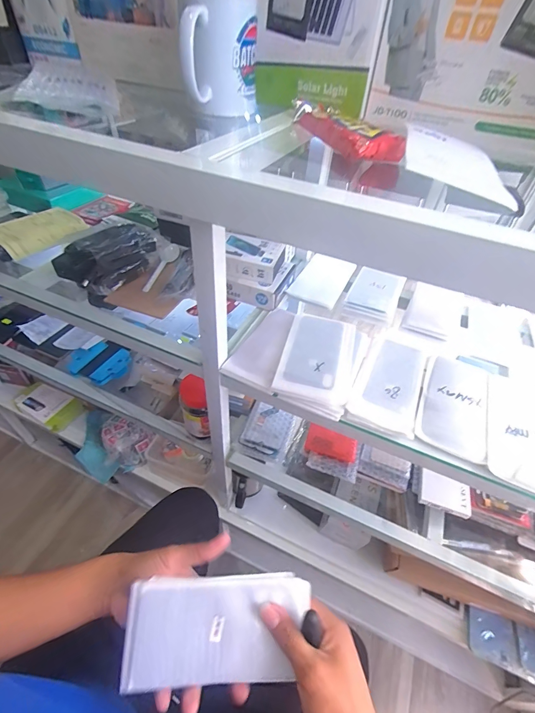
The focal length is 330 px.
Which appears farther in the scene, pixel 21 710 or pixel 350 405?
pixel 350 405

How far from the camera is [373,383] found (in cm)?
44.0

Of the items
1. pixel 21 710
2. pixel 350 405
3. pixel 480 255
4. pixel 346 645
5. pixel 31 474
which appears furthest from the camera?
pixel 31 474

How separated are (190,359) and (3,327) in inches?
26.39

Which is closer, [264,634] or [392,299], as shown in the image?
[264,634]

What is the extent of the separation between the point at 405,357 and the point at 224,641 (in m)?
0.404

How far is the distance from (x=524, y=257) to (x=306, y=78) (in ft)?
1.154

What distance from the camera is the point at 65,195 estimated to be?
725 millimetres

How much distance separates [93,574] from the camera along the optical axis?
36.4cm

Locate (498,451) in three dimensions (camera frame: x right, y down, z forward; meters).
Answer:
(0.266, 0.110, 0.374)

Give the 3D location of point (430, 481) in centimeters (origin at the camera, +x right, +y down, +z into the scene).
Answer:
(28.3, 21.7, 56.4)

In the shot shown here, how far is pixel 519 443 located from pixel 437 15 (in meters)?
0.464

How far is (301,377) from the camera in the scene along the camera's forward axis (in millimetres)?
423

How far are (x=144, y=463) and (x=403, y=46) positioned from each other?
89.7 centimetres

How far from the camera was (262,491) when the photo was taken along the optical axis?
81.6cm

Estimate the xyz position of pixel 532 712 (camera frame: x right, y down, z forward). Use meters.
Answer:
(0.606, 0.816, 0.731)

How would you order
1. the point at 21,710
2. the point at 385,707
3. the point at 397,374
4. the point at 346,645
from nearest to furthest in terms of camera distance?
the point at 21,710 → the point at 346,645 → the point at 397,374 → the point at 385,707

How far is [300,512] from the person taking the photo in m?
0.799

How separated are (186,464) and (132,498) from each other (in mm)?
424

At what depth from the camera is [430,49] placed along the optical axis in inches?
13.71

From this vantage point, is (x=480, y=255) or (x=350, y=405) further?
(x=350, y=405)

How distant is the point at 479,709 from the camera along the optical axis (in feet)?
2.524

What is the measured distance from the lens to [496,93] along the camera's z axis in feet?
1.136
